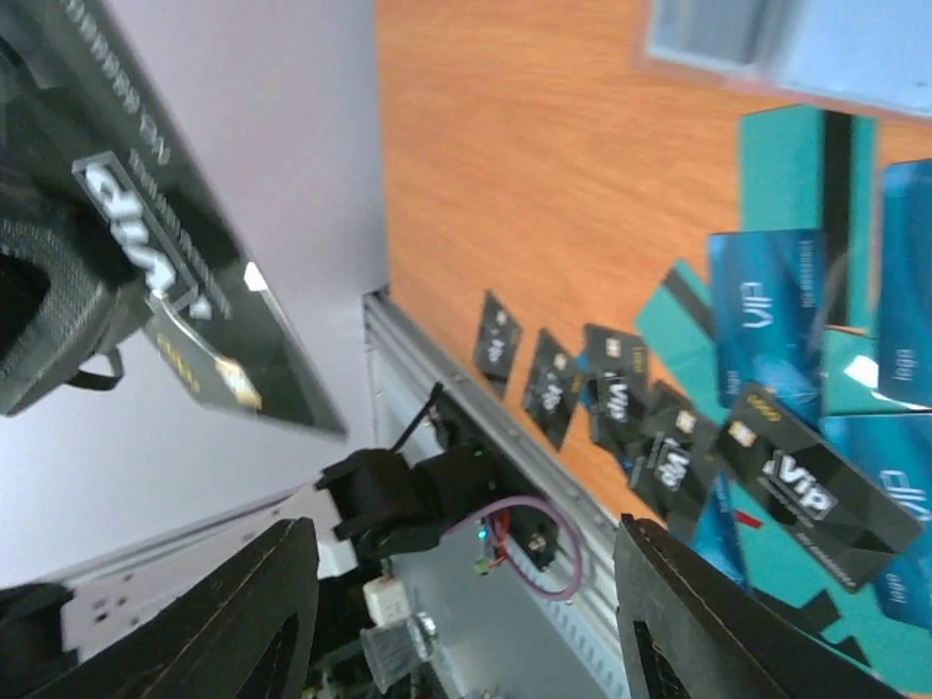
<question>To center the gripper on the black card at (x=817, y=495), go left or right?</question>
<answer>right</answer>
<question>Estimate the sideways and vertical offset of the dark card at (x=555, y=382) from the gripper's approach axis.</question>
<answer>6.4 centimetres to the right, 13.1 centimetres down</answer>
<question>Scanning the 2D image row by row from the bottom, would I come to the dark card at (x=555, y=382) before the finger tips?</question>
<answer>no</answer>
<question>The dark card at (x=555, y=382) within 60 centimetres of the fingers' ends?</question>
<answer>yes</answer>
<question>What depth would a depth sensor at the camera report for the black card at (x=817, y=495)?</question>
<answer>24.6 centimetres</answer>
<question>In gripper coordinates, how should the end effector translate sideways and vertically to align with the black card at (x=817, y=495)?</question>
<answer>15.3 centimetres to the right, 9.4 centimetres down</answer>
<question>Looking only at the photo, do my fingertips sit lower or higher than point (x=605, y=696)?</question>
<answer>higher</answer>
